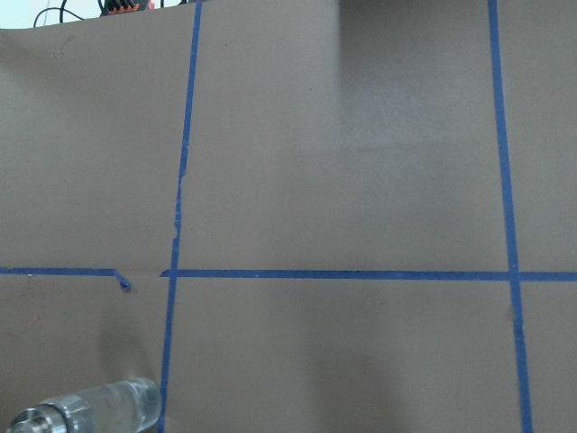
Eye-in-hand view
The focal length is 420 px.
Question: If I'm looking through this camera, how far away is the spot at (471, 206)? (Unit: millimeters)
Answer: Approx. 471 mm

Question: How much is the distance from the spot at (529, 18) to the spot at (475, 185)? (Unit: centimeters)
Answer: Approx. 21.9 cm

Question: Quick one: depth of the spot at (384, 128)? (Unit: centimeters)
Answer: Approx. 51.3 cm

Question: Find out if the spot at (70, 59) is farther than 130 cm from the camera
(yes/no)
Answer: No

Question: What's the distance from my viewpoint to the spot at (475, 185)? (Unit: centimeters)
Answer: Approx. 47.5 cm

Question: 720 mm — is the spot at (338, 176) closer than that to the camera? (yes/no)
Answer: Yes

